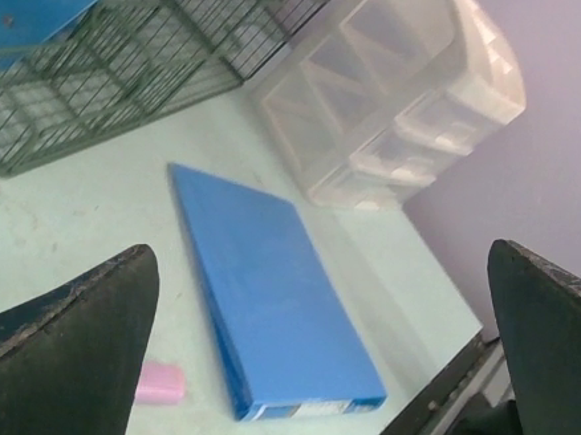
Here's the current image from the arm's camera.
Distance from the jaw tips to the pink highlighter at (x=162, y=375) along the approach axis? 4.6 cm
Report the depth value at the blue folder at (x=299, y=369). 43.3 cm
Relative to my fingertips, how far to the side is the blue folder at (x=299, y=369)? Left 2.0 cm
Which way should I jog the tool to line it up with the pink highlighter at (x=162, y=375), left or right? Left
